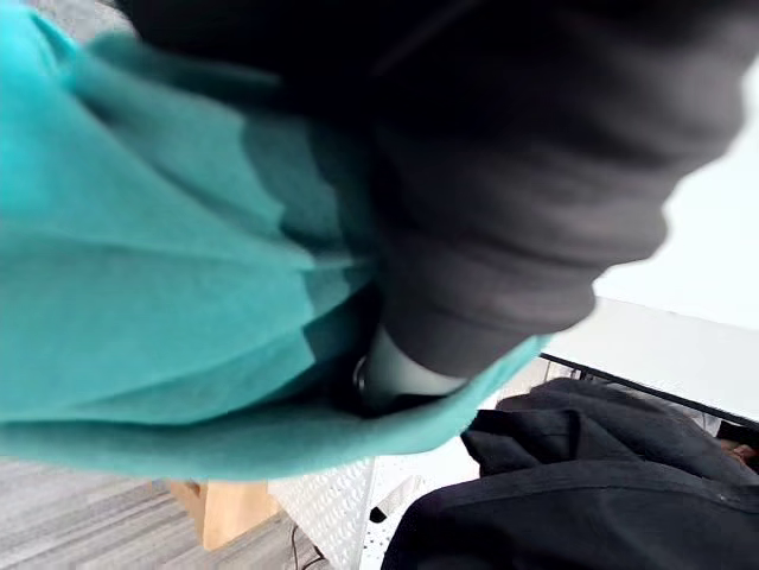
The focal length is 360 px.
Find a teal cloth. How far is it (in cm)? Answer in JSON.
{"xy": [187, 264], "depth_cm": 8.0}
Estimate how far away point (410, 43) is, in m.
0.064
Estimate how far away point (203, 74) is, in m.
0.078
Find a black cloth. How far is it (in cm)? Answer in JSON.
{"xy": [536, 127], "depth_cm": 5.4}
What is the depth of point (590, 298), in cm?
7.4
